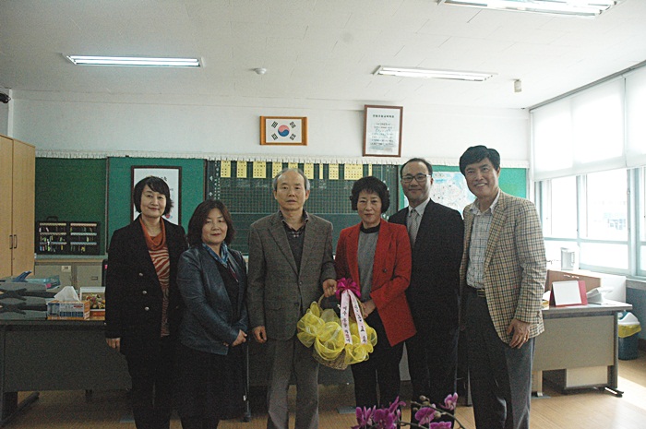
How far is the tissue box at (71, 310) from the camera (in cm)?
332.1
